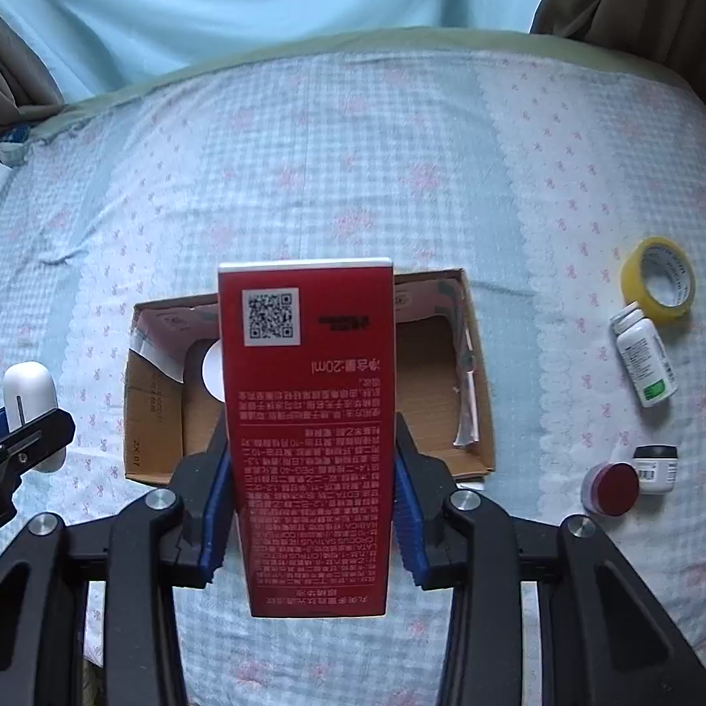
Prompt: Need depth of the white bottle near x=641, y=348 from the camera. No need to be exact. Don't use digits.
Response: eleven inches

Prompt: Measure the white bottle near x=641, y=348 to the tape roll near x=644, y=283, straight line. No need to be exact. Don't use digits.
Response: four inches

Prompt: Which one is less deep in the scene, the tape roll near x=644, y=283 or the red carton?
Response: the red carton

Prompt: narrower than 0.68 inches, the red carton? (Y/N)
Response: N

